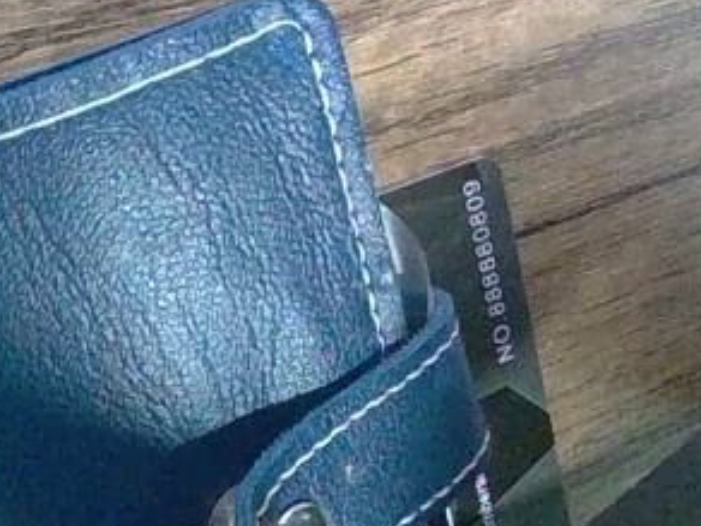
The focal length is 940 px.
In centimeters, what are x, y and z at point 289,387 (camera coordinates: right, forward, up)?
(-0.6, 9.7, -1.3)

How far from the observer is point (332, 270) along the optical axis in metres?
0.098

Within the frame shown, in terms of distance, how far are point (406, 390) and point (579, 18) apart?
0.061m

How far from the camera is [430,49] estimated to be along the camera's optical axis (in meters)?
0.124

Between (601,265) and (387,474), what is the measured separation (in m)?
0.056

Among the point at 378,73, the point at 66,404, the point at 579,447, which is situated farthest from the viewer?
the point at 579,447

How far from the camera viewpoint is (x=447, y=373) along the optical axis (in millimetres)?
109

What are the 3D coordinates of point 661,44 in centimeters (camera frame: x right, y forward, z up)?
(4.5, 14.1, 3.2)

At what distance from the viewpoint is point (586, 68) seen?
0.136 m

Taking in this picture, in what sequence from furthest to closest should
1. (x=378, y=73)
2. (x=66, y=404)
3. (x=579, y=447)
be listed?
1. (x=579, y=447)
2. (x=378, y=73)
3. (x=66, y=404)

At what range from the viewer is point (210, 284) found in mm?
91

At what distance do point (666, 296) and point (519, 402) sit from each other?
3.0cm

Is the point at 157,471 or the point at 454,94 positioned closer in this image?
the point at 157,471

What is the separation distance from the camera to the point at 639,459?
0.506 ft

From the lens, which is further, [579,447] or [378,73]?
[579,447]

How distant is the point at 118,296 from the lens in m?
0.086

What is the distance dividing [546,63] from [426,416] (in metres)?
0.054

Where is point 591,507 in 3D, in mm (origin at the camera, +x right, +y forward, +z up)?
(37, 151, -38)

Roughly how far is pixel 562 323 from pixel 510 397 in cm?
1.3

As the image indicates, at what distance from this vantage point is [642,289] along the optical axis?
148 mm

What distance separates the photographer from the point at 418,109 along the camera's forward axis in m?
0.125

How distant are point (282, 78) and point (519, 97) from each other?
51 mm

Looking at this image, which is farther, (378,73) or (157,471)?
(378,73)
